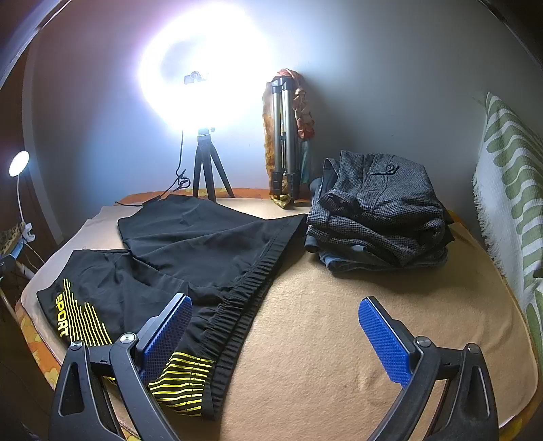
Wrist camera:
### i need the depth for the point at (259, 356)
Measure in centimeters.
20.2 cm

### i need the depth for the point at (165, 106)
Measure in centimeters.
35.8 cm

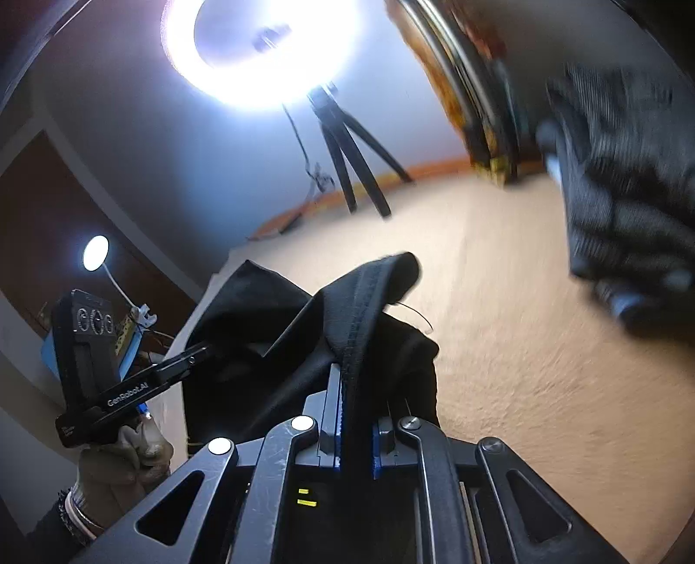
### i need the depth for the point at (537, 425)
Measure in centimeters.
11.8 cm

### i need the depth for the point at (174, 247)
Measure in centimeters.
131.3 cm

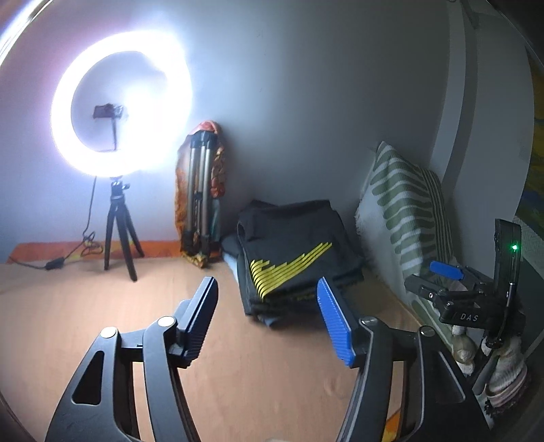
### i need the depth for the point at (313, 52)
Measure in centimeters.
41.4 cm

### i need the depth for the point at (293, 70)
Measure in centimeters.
43.0 cm

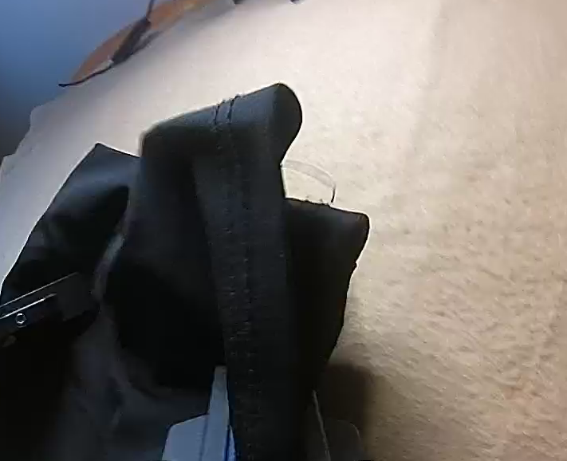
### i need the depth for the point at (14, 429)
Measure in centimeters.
18.3 cm

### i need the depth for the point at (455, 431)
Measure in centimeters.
12.2 cm

